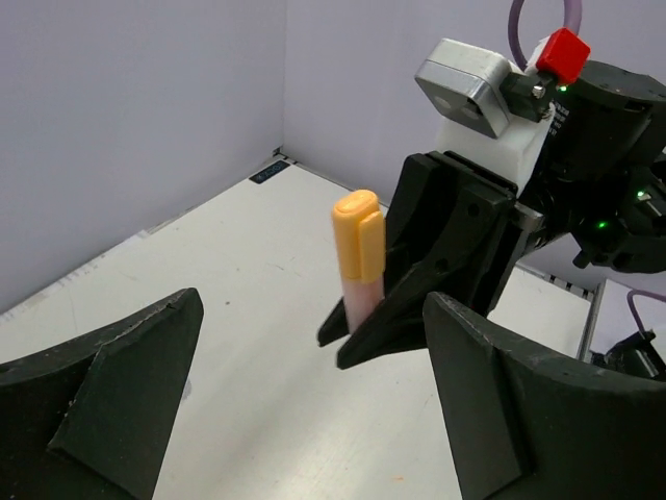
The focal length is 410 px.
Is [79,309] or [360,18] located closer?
[79,309]

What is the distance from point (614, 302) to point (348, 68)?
2.135 feet

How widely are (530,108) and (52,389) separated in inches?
7.89

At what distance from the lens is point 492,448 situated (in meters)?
0.089

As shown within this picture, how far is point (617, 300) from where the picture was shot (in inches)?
27.80

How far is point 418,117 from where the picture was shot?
30.51 inches

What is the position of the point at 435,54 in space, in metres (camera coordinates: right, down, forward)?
(0.054, -0.097, 0.198)

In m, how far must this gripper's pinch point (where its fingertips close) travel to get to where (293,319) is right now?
0.488

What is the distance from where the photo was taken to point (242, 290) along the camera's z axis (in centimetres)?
66.1

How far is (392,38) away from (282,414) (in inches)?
25.47

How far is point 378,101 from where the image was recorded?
2.639ft

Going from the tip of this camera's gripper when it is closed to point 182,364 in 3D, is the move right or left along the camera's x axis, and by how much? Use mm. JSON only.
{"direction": "left", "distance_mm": 42}

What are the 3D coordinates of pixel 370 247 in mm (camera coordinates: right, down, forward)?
(21, -3, 187)

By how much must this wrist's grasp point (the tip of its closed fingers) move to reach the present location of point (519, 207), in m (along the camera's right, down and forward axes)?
(0.104, -0.040, 0.056)

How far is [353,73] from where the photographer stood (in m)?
0.803

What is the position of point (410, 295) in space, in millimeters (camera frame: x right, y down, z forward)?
(46, 22, 219)

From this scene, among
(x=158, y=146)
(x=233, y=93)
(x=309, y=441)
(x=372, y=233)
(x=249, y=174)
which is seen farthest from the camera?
(x=249, y=174)

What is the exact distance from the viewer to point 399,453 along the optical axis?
49.4 cm

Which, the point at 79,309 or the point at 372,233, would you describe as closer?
the point at 372,233

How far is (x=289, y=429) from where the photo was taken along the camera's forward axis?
50.4cm

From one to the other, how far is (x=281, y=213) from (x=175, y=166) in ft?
0.712

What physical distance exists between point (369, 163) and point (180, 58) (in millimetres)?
424

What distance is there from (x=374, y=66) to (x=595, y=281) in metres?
0.577

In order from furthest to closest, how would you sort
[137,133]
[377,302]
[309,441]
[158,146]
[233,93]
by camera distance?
[233,93] > [158,146] > [137,133] > [309,441] > [377,302]

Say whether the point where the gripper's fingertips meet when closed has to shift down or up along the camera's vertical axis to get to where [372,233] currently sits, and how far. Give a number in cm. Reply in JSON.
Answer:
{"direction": "up", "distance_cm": 2.6}

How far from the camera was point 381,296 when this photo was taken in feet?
0.728

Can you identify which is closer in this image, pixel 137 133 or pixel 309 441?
pixel 309 441
